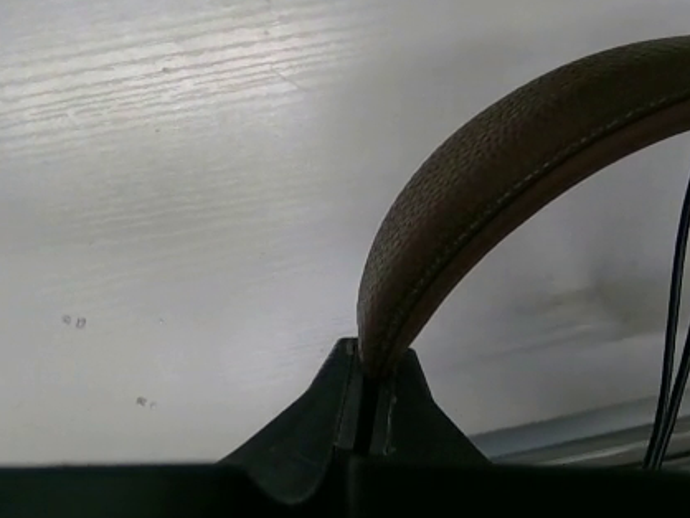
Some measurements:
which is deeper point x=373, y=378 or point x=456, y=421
point x=456, y=421
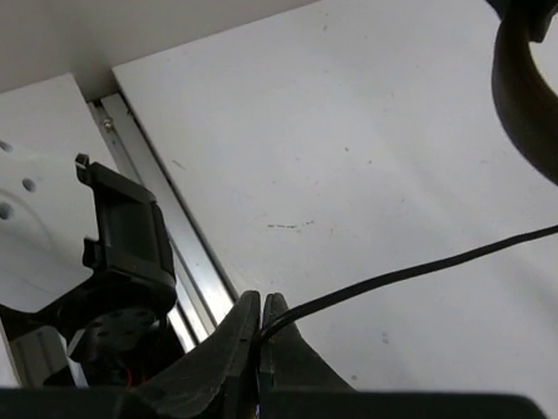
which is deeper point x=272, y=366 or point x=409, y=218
point x=409, y=218
